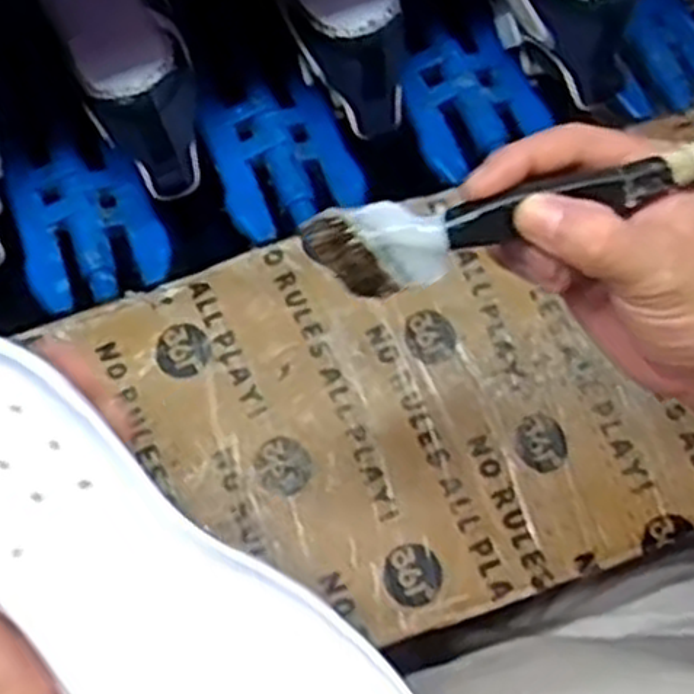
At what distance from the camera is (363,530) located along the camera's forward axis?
0.575 meters

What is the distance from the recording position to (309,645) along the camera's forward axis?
424mm

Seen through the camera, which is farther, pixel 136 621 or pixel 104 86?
pixel 104 86

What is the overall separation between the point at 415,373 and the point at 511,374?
2.28 inches

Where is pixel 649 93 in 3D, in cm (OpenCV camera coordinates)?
(21.5, -18.1, 71.9)

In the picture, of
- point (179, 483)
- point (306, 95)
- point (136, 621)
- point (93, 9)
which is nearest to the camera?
point (136, 621)

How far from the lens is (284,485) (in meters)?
0.580

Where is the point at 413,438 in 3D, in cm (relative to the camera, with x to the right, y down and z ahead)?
(3.9, 5.3, 59.1)

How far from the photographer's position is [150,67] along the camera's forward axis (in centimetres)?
58.9

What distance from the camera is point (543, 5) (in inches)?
25.32

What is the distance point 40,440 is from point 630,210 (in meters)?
0.259

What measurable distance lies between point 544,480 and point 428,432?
7.2cm

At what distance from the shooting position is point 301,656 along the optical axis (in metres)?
0.422

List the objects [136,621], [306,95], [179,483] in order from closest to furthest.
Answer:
[136,621], [179,483], [306,95]

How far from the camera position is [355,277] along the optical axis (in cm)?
38.0

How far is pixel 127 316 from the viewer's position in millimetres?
607

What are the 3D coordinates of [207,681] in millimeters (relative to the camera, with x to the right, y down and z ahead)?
(-57, 135, 414)

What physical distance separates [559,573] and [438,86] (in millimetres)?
349

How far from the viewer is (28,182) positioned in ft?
2.217

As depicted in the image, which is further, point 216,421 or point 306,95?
point 306,95

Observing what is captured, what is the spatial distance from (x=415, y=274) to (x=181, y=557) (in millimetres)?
157

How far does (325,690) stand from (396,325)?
24.6 cm
